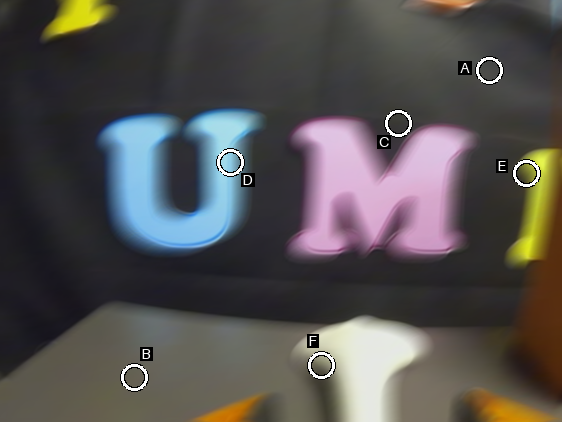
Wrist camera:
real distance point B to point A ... 895 millimetres
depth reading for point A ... 691 millimetres
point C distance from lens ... 715 millimetres
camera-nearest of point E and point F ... point F
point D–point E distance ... 643 millimetres
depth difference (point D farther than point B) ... 426 millimetres
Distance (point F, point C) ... 581 millimetres
